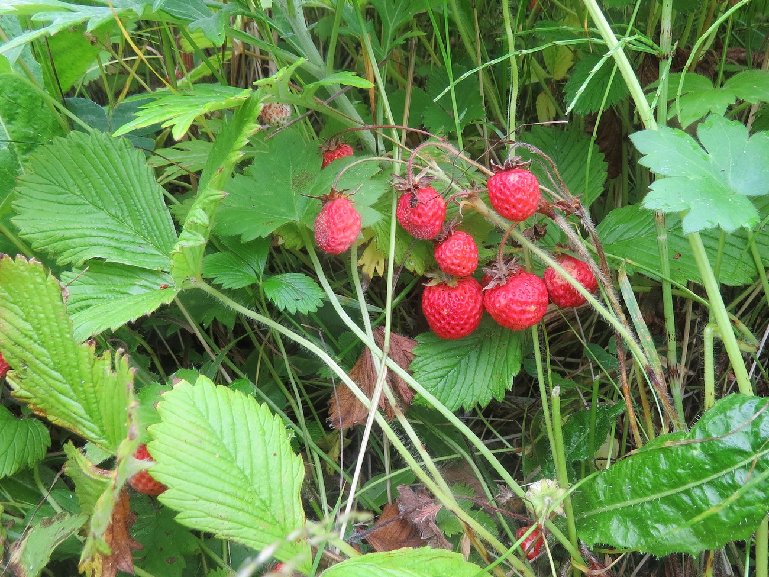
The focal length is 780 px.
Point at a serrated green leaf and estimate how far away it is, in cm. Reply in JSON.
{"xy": [230, 468], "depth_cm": 14.9}
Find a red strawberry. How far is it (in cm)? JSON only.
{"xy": [517, 300], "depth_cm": 17.0}
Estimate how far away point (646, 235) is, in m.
0.191
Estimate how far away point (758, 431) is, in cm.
14.7
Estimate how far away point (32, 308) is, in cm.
15.6
